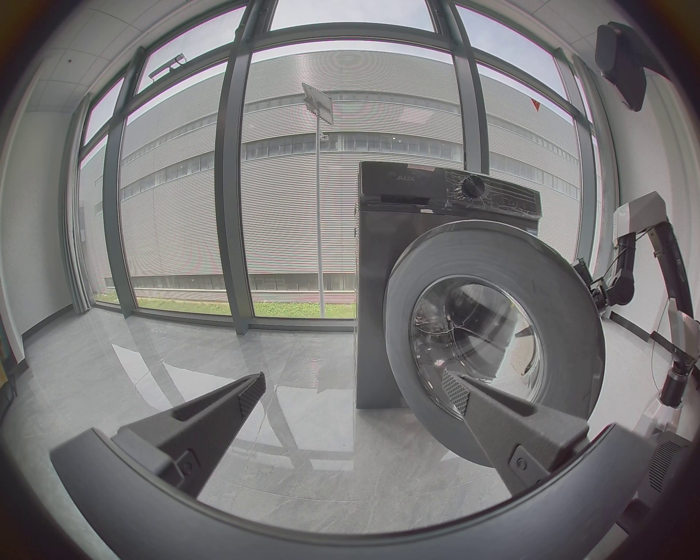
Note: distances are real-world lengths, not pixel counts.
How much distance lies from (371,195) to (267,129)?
102.3cm

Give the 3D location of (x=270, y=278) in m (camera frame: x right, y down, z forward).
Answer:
(-0.518, -0.005, 1.184)

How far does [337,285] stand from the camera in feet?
3.908

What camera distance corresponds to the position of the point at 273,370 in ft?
2.789

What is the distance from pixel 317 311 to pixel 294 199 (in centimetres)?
72.8

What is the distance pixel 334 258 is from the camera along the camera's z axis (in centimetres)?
114.2

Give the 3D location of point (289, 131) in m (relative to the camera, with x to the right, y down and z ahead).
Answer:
(-0.352, -0.871, 0.909)

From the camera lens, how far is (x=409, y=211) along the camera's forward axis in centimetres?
42.6

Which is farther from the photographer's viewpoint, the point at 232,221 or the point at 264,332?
the point at 264,332

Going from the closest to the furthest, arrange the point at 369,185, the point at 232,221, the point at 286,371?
1. the point at 369,185
2. the point at 286,371
3. the point at 232,221

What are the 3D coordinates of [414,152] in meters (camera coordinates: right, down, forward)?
(0.380, -0.739, 0.943)

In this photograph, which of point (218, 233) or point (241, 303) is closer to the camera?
point (218, 233)

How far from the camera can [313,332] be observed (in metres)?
1.196

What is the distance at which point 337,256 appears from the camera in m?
1.137

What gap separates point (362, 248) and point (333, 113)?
3.232 ft

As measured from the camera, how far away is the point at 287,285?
1.199 metres

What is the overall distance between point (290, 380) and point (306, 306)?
1.737 feet

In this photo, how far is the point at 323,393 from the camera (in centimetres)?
73.3

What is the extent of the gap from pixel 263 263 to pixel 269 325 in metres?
0.416

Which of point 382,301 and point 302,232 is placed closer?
point 382,301

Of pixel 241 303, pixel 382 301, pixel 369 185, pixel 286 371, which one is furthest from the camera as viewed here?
pixel 241 303

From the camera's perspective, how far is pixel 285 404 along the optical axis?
2.170ft

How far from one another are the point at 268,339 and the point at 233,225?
2.410ft
